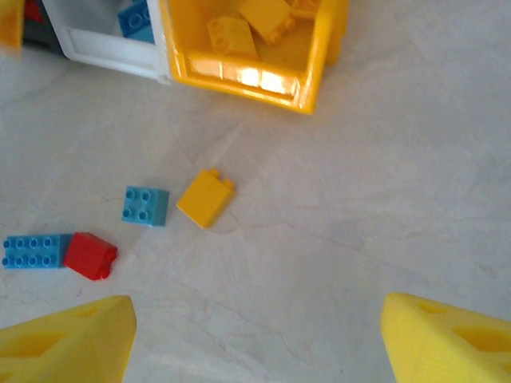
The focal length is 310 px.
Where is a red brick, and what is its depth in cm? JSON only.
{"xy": [90, 254], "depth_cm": 27.5}
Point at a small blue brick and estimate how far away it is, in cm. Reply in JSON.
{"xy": [145, 205], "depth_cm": 26.2}
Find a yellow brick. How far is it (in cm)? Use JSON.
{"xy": [206, 198], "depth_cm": 25.3}
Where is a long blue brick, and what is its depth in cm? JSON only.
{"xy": [33, 250], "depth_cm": 28.5}
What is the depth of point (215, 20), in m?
0.249
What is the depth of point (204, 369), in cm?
25.1
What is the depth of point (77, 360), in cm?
6.6
